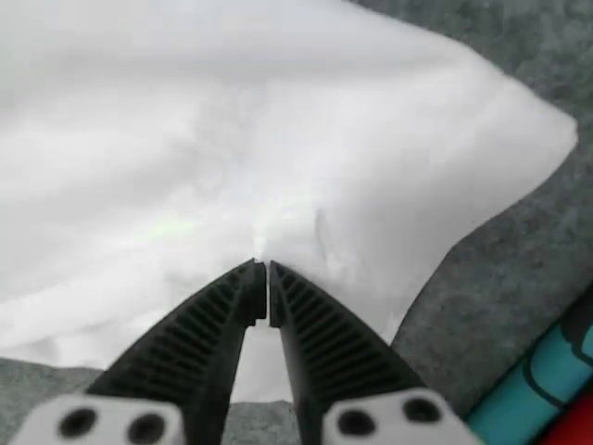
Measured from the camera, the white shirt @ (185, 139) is 0.13 m away.
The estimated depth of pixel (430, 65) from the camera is 0.11 m.
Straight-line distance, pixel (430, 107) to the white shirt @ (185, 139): 0.07 m.
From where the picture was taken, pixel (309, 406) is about 0.08 m away.
